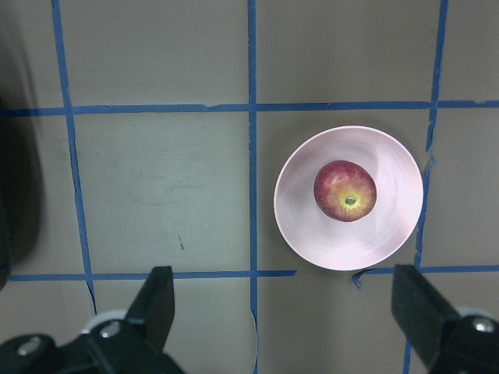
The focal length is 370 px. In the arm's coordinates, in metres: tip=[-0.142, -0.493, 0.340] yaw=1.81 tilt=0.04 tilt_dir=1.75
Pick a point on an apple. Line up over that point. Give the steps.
Apple: at (344, 186)
Spot straight below the gripper: (260, 162)
Error right in the picture ≈ 0.095 m
Error up in the picture ≈ -0.019 m
Picture right, in the arm's axes = (cos(yaw), sin(yaw)) = (cos(1.81), sin(1.81)) = (-0.237, 0.972)
Picture up, in the arm's axes = (-sin(yaw), cos(yaw)) = (-0.972, -0.237)
Move = error right × picture right + error up × picture up = 0.095 × (-0.237, 0.972) + (-0.019) × (-0.972, -0.237) = (-0.004, 0.097) m
New position = tip + move = (-0.142, -0.493) + (-0.004, 0.097) = (-0.146, -0.396) m
Distance to move = √((-0.004)² + 0.097²) = 0.097 m
Lined up before moving (within 0.02 m)? 0.097 ≥ 0.02, so no
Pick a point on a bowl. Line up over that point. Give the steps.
Bowl: at (330, 243)
Spot straight below the gripper: (260, 162)
Error right in the picture ≈ 0.096 m
Error up in the picture ≈ -0.116 m
Picture right, in the arm's axes = (cos(yaw), sin(yaw)) = (cos(1.81), sin(1.81)) = (-0.237, 0.972)
Picture up, in the arm's axes = (-sin(yaw), cos(yaw)) = (-0.972, -0.237)
Move = error right × picture right + error up × picture up = 0.096 × (-0.237, 0.972) + (-0.116) × (-0.972, -0.237) = (0.090, 0.121) m
New position = tip + move = (-0.142, -0.493) + (0.090, 0.121) = (-0.052, -0.372) m
Distance to move = √(0.090² + 0.121²) = 0.151 m
Lined up before moving (within 0.02 m)? 0.151 ≥ 0.02, so no
